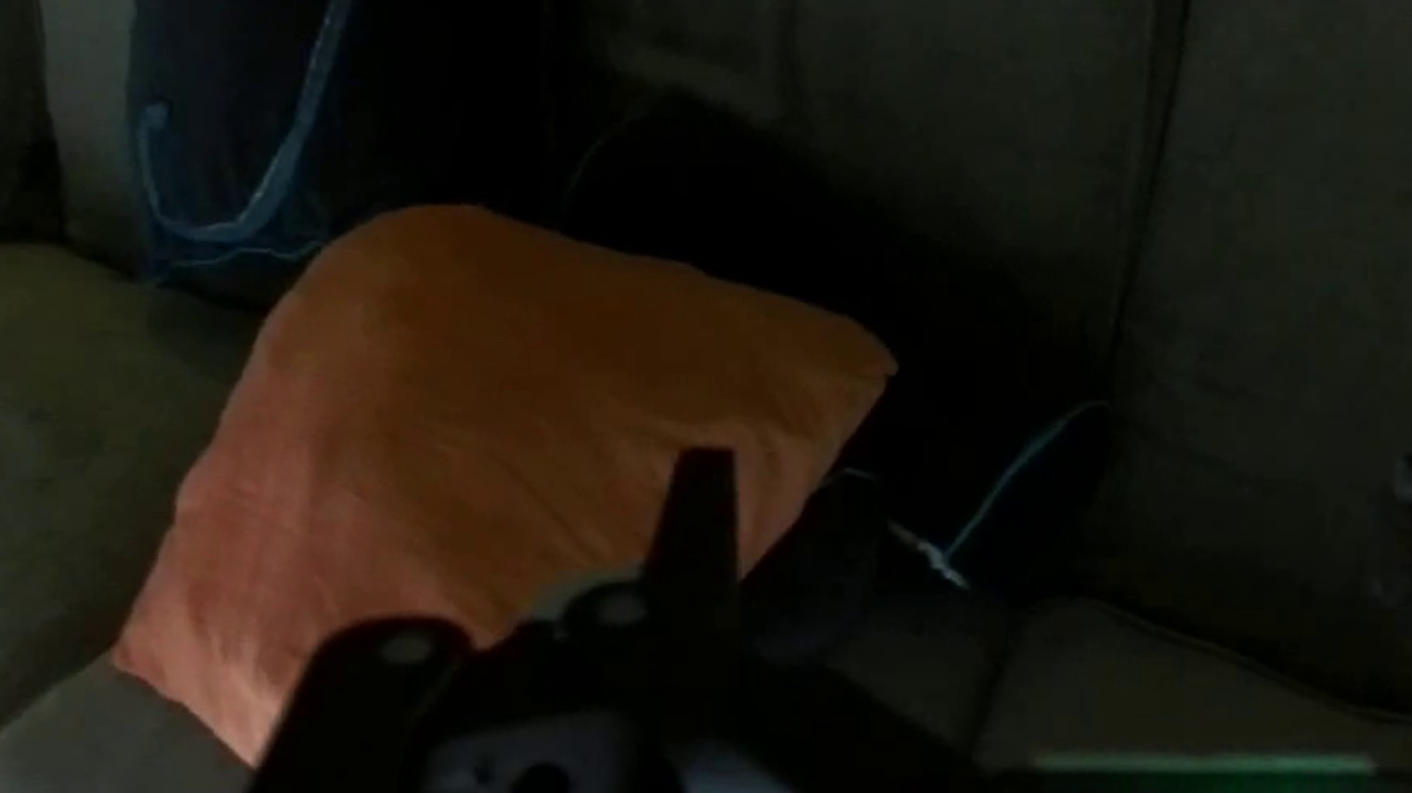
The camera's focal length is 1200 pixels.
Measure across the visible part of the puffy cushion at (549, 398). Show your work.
Physical size ≈ 42.2 cm
Edges: (161, 552), (796, 302)
Size in pixels = √((796 − 161)² + (552 − 302)²) = 682 px
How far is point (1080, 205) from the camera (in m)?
0.81
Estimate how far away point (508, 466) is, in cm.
58.7
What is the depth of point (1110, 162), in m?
0.80
